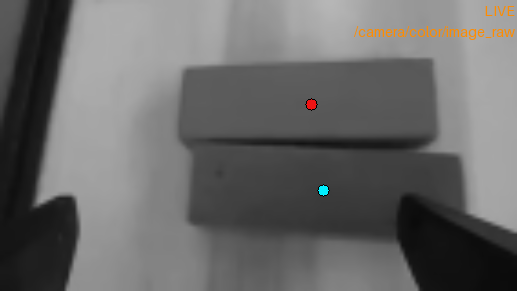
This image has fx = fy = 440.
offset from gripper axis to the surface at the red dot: right 2.0 centimeters / up 2.2 centimeters
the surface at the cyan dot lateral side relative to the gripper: right
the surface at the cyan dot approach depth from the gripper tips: 1.4 centimeters
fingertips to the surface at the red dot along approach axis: 2.7 centimeters
